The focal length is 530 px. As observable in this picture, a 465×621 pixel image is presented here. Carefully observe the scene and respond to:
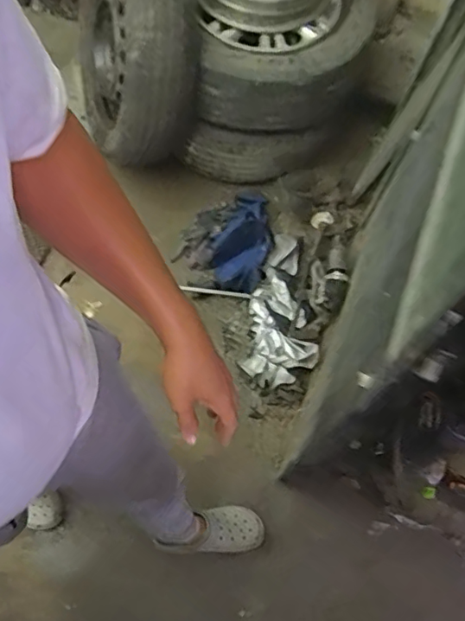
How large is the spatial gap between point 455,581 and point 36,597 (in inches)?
42.42

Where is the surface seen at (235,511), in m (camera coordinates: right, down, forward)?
(0.009, 0.522, 1.292)

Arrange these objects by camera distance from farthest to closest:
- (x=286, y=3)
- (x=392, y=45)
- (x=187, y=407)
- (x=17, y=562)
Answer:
(x=392, y=45) > (x=286, y=3) > (x=17, y=562) > (x=187, y=407)

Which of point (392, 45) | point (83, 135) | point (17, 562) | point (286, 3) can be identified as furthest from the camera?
point (392, 45)

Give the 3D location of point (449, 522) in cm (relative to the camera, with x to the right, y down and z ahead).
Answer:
(57.1, 56.8, 136.1)

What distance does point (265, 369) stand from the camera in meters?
1.520

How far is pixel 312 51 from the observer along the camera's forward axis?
1495 millimetres

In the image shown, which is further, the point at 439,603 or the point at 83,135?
the point at 439,603

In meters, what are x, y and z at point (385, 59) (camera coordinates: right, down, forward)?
(0.472, -0.752, 1.923)

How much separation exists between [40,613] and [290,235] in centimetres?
127.5

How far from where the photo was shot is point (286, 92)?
4.947ft

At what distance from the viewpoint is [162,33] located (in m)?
1.386

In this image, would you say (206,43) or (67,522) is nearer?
(67,522)

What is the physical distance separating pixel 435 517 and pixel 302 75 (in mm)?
1186

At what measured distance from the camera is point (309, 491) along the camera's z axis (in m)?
1.412

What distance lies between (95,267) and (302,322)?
1.063 m

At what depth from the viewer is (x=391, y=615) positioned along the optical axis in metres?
1.266

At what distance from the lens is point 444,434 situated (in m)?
1.237

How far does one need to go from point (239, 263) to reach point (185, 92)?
45.4 cm

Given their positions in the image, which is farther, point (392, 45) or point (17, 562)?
point (392, 45)

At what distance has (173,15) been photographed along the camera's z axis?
140.1 cm

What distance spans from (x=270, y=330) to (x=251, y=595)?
731 millimetres

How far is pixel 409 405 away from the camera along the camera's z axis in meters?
1.301
